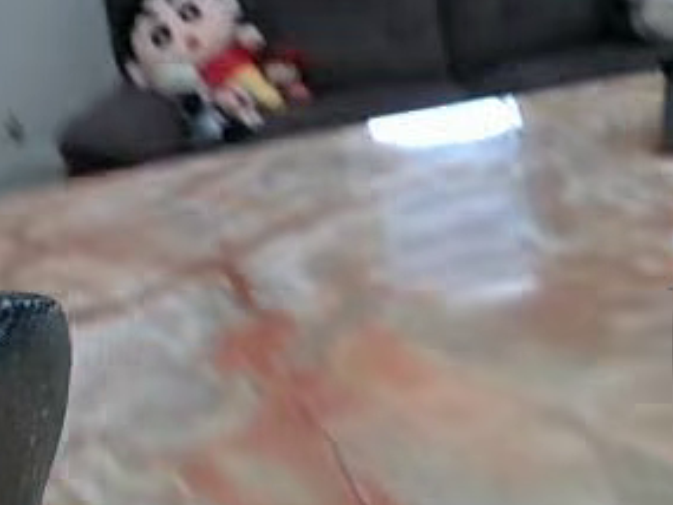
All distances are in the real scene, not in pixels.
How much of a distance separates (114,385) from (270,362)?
0.265ft

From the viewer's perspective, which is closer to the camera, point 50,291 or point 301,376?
point 301,376

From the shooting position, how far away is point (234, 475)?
0.39 meters

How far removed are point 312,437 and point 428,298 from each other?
0.14m

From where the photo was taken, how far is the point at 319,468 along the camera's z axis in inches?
15.13

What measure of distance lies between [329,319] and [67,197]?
0.42 m

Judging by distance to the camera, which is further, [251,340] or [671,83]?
[671,83]

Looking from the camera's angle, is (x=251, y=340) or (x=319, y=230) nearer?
(x=251, y=340)

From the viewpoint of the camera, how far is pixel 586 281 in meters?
0.50

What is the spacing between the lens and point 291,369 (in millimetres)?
467

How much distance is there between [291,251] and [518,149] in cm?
21.6

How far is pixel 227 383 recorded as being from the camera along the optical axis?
18.32 inches

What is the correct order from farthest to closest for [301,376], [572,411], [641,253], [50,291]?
[50,291]
[641,253]
[301,376]
[572,411]

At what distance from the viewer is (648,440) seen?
1.192 feet

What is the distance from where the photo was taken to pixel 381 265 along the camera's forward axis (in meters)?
0.57

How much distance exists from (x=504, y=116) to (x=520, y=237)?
0.28m

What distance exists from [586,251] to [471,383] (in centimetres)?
14.8

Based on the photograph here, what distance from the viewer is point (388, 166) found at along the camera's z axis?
756mm

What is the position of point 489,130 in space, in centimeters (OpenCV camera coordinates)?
(12.6, -10.1, 79.5)

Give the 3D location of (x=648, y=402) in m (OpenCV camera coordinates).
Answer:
(0.124, 0.060, 0.387)

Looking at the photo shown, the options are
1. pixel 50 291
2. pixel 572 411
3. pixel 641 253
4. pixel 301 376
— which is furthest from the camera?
pixel 50 291

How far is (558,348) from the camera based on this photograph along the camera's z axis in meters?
0.44

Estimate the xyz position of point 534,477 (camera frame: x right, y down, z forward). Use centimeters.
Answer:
(7.2, 8.2, 35.3)
